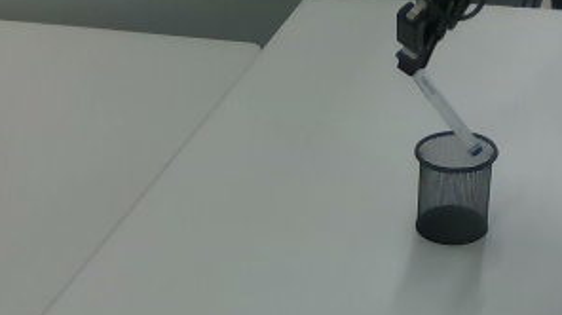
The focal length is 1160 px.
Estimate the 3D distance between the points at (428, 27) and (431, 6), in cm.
4.0
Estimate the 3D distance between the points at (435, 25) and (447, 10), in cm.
2.2
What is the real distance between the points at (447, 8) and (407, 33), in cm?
4.7
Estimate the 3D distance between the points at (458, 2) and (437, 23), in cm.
3.3
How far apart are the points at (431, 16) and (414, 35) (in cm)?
3.0
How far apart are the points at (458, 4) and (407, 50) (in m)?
0.072
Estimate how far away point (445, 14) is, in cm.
119.9
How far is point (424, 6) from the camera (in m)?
1.179
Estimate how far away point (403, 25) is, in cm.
119.5
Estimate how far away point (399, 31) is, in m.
1.209
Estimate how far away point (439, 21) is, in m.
1.207
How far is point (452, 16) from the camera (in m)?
1.229
